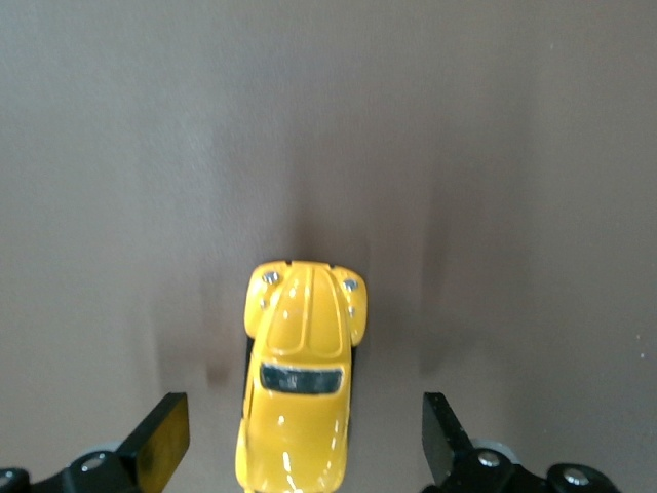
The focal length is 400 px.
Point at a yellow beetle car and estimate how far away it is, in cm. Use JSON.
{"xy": [306, 307], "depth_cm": 14.6}
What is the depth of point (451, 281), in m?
0.17
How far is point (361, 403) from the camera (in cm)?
17.9
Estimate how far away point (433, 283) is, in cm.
17.3
